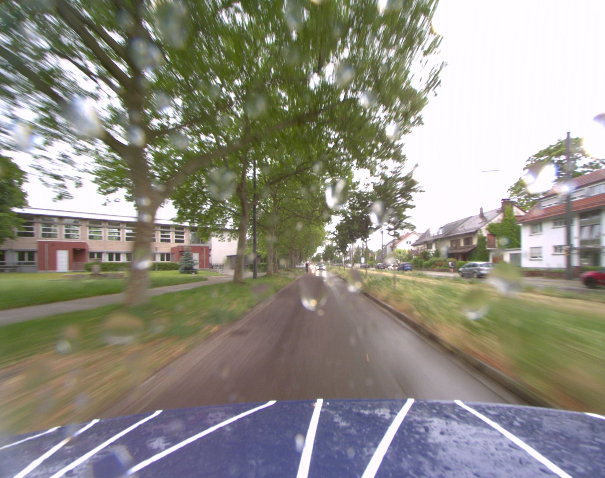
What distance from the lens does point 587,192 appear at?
957 inches

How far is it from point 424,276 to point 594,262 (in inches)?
612

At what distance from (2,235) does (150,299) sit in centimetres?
3457

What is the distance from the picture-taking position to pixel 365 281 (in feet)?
49.6

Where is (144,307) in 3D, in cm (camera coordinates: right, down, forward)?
(-414, 183, 732)

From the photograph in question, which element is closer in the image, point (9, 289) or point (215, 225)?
point (9, 289)

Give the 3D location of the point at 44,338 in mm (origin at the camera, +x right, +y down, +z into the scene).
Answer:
(-5119, 2015, 5586)

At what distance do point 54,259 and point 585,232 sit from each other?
58.4 meters

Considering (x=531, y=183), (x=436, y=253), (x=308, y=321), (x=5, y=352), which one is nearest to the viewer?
(x=5, y=352)

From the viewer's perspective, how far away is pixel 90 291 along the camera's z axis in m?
12.3

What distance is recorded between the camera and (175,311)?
8.26 m

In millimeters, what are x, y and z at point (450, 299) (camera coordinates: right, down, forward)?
(4332, 1754, 7370)

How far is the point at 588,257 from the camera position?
927 inches

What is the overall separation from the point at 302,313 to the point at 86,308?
745cm

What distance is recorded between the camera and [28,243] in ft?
131

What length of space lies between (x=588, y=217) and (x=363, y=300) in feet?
91.8

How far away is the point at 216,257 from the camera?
179 ft

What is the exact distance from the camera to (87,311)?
9.05m

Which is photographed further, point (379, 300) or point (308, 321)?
point (379, 300)

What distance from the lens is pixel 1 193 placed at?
31604 mm

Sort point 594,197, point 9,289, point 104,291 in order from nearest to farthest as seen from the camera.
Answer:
point 9,289
point 104,291
point 594,197

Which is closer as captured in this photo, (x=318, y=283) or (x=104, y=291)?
(x=104, y=291)

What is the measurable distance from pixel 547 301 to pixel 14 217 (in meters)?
49.2
